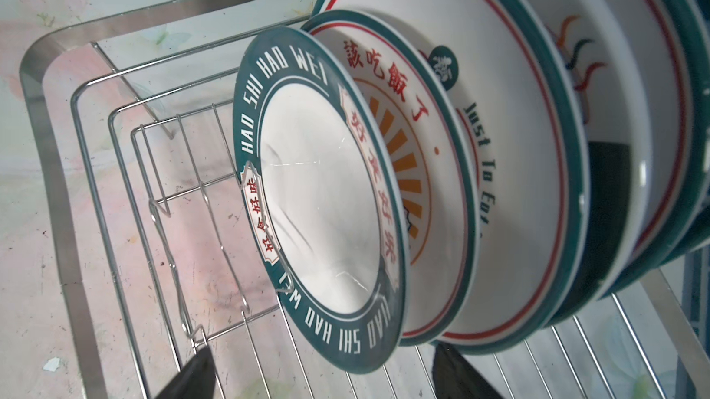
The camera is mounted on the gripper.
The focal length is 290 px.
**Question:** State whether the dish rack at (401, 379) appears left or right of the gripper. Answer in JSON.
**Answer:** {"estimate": "right"}

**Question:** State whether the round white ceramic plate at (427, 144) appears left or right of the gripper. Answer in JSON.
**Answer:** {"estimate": "right"}

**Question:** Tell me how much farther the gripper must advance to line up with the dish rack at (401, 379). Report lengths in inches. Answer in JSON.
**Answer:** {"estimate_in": 4.0}

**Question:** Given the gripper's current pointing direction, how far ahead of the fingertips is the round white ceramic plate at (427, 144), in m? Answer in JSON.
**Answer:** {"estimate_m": 0.052}

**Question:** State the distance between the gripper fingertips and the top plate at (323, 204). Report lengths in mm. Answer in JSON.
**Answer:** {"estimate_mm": 85}

